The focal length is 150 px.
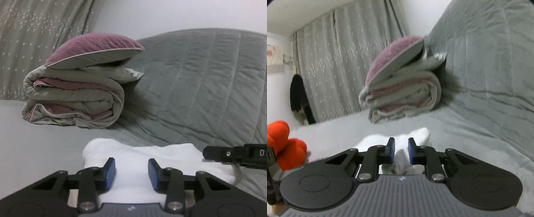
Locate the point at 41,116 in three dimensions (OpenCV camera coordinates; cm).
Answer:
(-37.9, 2.3, 53.5)

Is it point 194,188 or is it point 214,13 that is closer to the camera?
point 194,188

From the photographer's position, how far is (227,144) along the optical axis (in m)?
0.427

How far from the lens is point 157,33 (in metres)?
1.001

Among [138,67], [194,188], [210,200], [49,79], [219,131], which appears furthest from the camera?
[138,67]

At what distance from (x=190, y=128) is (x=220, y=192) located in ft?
1.700

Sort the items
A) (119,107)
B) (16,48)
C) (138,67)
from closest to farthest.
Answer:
(119,107) < (138,67) < (16,48)

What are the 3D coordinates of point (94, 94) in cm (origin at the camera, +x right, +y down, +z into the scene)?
(-17.5, -6.7, 66.5)

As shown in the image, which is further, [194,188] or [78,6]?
[78,6]

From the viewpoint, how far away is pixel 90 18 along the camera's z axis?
1925 mm

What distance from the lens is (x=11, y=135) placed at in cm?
34.4

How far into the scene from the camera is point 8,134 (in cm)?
34.0

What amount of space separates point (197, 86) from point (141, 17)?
3.252 feet

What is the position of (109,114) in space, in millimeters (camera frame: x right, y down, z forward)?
(-112, 27, 706)

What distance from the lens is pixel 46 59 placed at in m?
1.688

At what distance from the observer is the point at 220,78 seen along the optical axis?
529mm

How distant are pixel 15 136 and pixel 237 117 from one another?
0.729 m

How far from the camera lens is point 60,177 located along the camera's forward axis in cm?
8.2

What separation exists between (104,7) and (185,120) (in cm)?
220.6

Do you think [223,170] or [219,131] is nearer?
[223,170]

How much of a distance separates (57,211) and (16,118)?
66.3 centimetres

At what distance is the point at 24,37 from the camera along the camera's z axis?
140.3 cm

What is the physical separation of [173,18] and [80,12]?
161.0 cm
